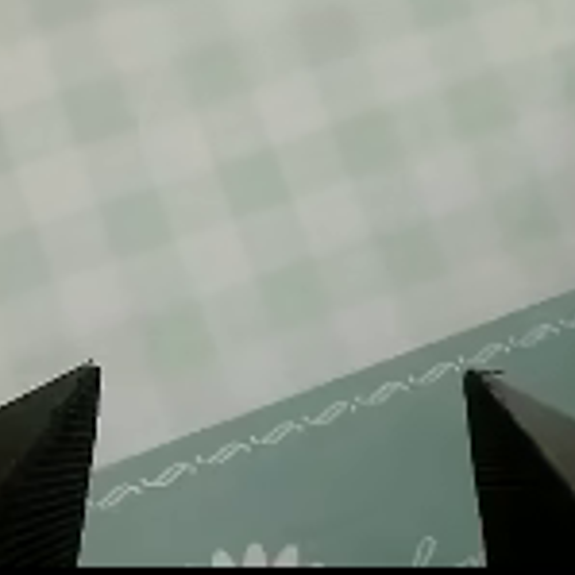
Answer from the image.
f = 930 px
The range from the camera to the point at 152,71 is 22.8 in.
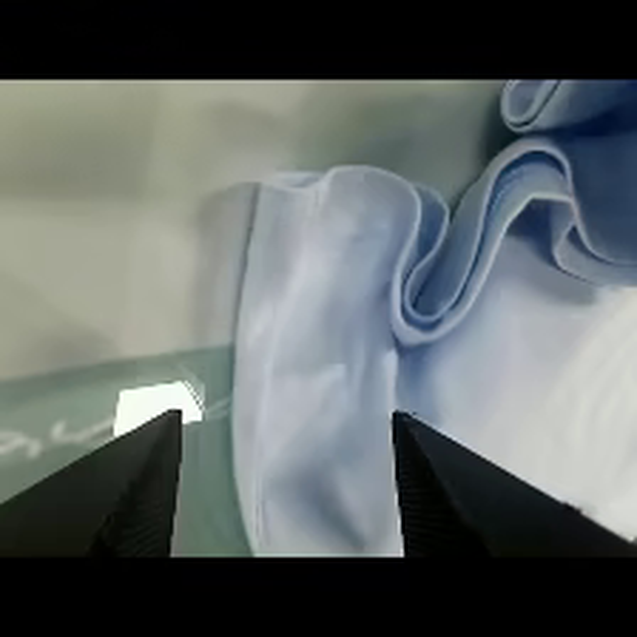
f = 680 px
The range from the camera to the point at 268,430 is 8.5 in.
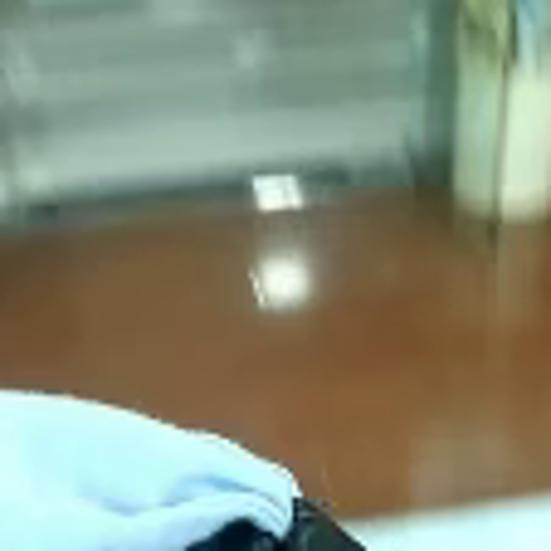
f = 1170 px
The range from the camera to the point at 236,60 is 65.4 in.
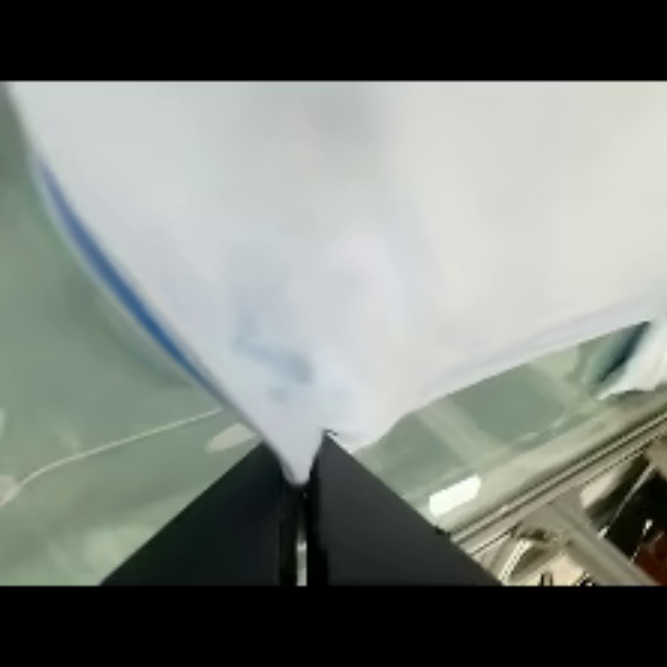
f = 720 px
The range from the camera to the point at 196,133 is 6.5 in.
